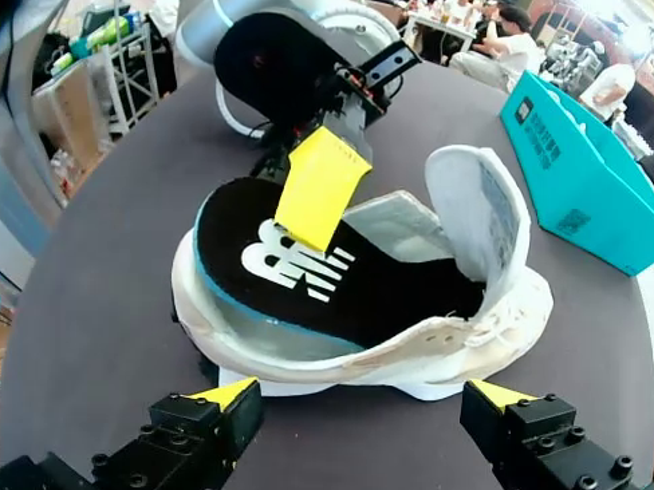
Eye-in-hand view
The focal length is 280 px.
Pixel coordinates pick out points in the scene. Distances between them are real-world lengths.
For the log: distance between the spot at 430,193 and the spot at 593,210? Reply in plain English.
About 32.7 centimeters.
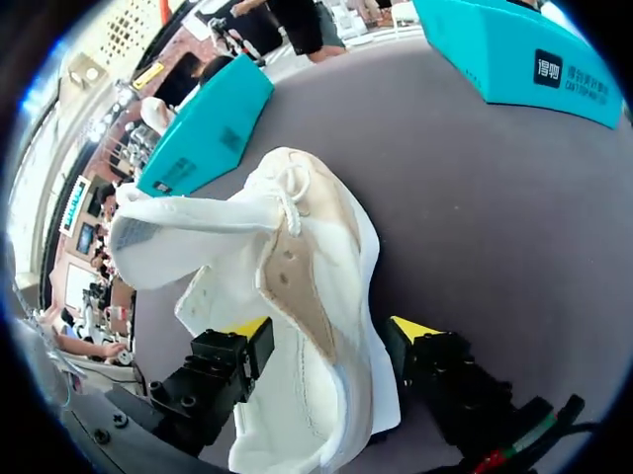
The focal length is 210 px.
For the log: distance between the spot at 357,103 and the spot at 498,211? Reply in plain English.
About 24.0 centimeters.
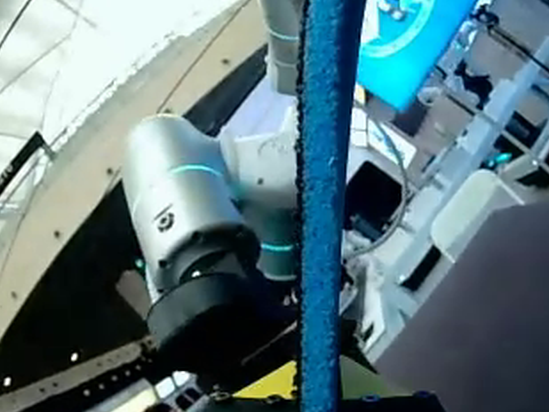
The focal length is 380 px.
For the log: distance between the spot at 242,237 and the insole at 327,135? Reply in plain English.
About 23.9 centimeters.
